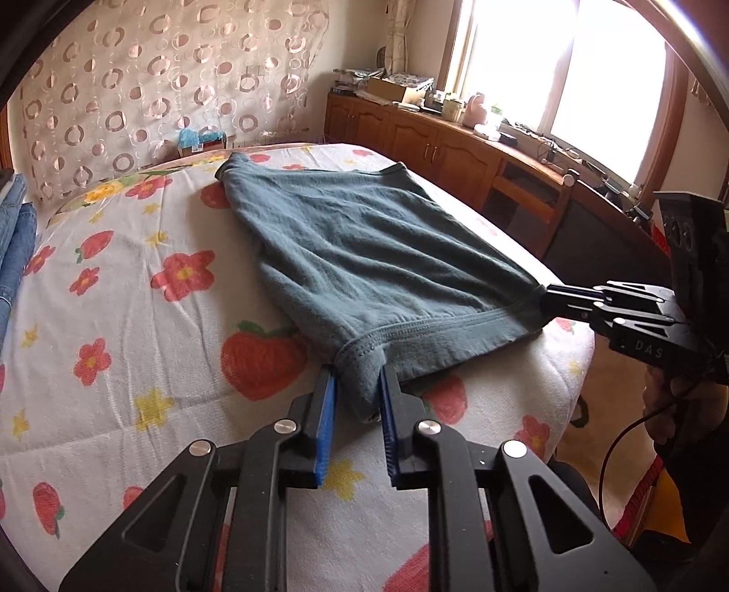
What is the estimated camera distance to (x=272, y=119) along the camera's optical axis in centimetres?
166.6

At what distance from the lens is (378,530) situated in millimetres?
100

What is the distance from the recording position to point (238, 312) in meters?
0.172

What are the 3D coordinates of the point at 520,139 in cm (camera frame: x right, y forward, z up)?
(89.9, 115.5, 92.3)

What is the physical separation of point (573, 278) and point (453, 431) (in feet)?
2.521

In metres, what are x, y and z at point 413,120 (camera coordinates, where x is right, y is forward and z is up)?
(0.315, 1.306, 1.042)

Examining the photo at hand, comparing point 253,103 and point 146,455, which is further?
point 253,103

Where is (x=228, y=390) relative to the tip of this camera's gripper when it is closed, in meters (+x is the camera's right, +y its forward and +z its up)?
(-0.068, 0.005, -0.009)

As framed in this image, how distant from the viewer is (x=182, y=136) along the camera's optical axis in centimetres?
138.2

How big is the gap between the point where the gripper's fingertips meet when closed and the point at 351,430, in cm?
2.7

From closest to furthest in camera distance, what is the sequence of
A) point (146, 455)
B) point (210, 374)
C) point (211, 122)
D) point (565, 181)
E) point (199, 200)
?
point (146, 455)
point (210, 374)
point (199, 200)
point (565, 181)
point (211, 122)

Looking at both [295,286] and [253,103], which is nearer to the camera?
[295,286]

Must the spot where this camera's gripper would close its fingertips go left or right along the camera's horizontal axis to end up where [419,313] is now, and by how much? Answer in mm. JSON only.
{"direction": "right", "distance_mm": 42}

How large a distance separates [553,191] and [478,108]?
70.0cm

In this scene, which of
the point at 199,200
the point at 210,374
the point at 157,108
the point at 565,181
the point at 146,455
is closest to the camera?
the point at 146,455

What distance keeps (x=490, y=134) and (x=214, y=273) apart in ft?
4.821

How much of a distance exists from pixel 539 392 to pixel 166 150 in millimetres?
2236

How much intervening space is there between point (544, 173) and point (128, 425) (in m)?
1.355

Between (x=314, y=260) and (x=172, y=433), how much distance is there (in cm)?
14.8

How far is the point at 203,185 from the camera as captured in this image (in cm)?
28.3

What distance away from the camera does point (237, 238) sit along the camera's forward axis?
0.731 feet

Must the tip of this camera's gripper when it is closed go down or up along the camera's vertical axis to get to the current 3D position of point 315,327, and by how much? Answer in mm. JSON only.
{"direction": "up", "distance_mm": 25}

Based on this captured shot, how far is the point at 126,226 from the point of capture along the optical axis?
217 millimetres

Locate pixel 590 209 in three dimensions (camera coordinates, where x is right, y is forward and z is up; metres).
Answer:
(0.567, 0.480, 0.239)

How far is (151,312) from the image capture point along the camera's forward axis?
0.158 meters

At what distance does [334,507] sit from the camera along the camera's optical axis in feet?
0.348

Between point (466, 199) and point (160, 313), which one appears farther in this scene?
point (466, 199)
